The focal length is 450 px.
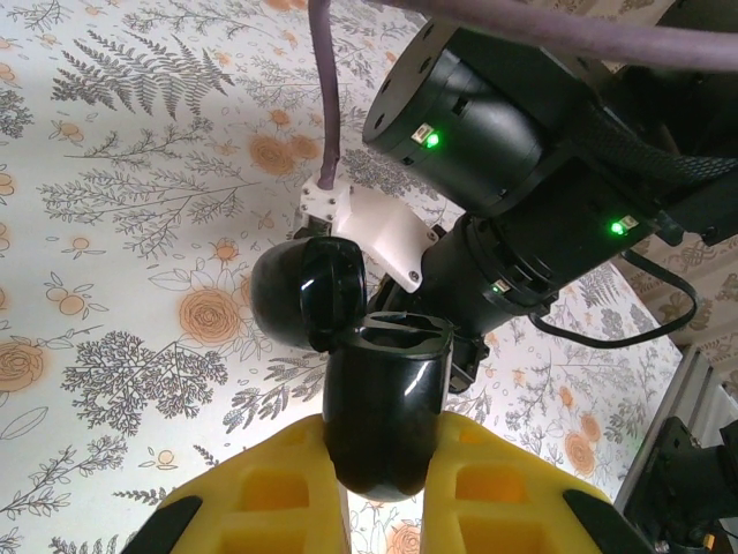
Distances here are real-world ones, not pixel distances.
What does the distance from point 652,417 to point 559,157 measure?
493 mm

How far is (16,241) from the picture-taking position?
0.842 ft

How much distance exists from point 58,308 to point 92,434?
0.244 ft

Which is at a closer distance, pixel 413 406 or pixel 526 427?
pixel 413 406

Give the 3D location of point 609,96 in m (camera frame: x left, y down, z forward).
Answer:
(-0.084, -0.064, 0.158)

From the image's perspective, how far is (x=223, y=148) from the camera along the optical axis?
1.241 ft

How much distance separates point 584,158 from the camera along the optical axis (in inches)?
6.49

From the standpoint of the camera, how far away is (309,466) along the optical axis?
69mm

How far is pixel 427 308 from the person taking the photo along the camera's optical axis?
0.236m

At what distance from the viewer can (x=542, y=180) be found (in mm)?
170

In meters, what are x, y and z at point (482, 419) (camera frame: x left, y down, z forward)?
(-0.091, 0.118, 0.374)

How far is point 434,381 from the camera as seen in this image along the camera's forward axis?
0.236 ft

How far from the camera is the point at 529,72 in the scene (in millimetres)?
146

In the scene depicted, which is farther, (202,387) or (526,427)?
(526,427)

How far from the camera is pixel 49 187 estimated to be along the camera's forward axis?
0.925 feet

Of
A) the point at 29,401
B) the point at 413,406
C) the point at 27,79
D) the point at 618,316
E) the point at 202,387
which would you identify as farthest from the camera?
the point at 618,316

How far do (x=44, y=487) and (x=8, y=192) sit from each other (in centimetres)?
17.4

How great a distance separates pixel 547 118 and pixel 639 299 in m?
0.623

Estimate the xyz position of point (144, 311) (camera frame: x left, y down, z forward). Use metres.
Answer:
(0.141, 0.021, 0.276)

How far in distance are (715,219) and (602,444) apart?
36.9 cm

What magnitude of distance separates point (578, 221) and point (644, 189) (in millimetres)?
25

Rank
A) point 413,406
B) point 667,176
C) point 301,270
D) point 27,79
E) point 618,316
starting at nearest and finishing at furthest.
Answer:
point 413,406 < point 301,270 < point 667,176 < point 27,79 < point 618,316

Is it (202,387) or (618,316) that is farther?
(618,316)
